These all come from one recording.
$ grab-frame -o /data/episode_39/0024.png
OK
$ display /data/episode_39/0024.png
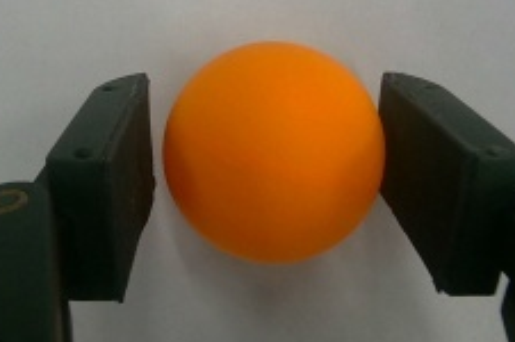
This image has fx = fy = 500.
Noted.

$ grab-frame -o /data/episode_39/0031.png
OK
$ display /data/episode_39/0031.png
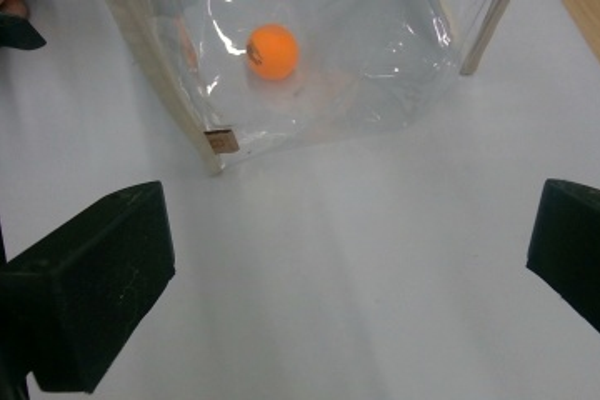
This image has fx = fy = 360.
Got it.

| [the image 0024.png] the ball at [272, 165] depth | 78 millimetres |
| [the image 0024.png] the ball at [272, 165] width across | 37 millimetres |
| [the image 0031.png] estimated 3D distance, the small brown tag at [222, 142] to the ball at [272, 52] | 91 millimetres |
